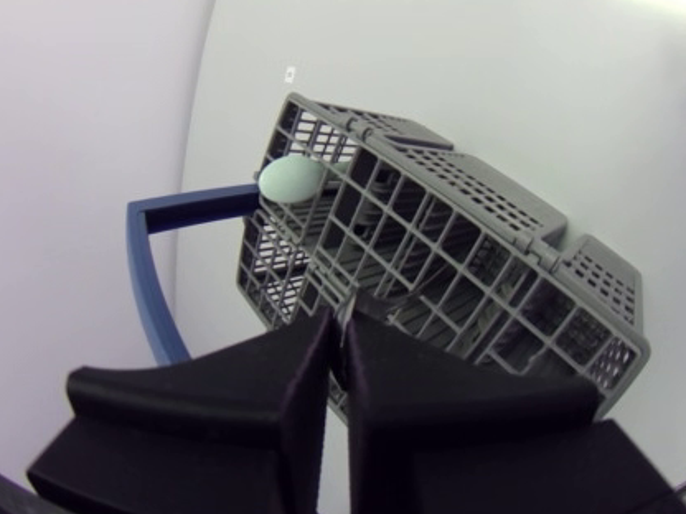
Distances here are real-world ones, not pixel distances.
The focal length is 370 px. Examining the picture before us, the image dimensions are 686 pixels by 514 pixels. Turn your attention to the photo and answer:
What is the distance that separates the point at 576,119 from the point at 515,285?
14.2cm

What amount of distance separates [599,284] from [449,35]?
0.213 metres

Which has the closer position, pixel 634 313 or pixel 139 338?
pixel 634 313

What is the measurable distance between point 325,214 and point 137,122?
0.506 meters

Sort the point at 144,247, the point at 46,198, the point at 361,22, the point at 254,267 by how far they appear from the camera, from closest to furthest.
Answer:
1. the point at 144,247
2. the point at 254,267
3. the point at 361,22
4. the point at 46,198

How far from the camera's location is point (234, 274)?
52.5 cm

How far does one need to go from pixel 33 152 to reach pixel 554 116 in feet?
2.167

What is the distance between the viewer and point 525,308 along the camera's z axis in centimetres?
12.4

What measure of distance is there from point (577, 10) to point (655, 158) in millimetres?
109

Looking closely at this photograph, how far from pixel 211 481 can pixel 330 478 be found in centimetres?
49.7

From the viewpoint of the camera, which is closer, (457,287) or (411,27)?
(457,287)

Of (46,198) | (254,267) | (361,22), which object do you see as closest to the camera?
(254,267)

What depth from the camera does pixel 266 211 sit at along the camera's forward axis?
229mm

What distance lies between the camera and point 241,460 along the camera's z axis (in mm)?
39

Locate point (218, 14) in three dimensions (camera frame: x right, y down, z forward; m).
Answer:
(-0.199, -0.378, 0.474)

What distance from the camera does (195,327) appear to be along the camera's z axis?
67.8 centimetres

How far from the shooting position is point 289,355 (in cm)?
6.8

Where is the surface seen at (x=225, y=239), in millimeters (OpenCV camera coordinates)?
(-173, -23, 530)

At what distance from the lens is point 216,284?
0.575 meters

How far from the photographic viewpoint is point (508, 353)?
0.132m

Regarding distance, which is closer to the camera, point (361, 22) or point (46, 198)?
point (361, 22)

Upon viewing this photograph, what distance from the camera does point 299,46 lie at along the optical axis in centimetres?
35.8

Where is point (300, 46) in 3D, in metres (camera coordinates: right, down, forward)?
(-0.046, -0.226, 0.356)
